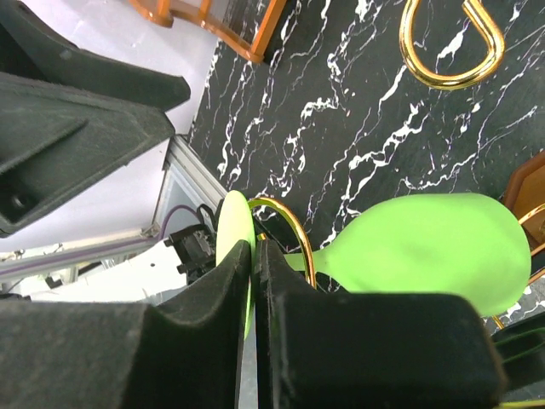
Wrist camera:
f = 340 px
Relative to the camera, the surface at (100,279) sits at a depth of 443 mm.
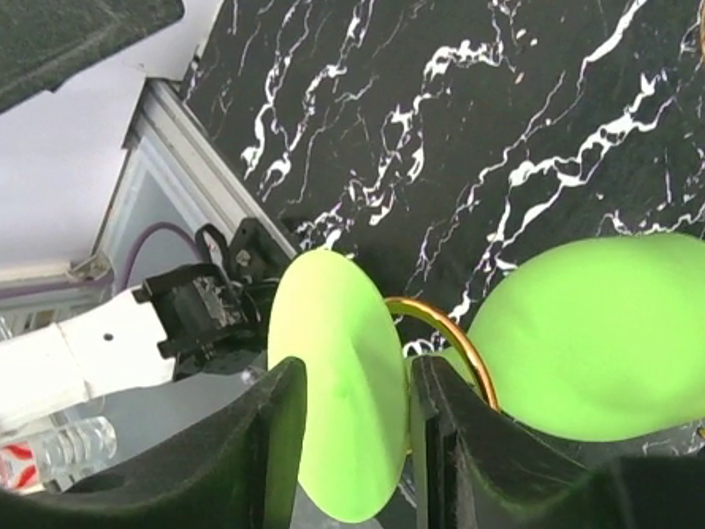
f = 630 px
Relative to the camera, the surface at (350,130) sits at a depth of 523 mm.
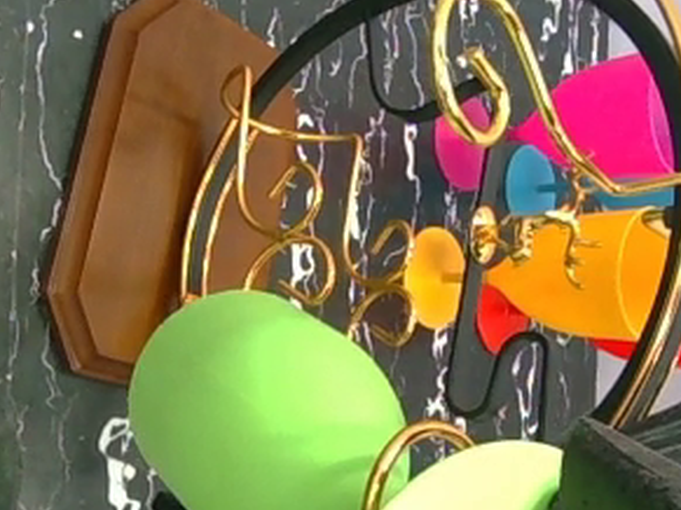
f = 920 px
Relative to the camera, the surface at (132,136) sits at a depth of 477 mm.
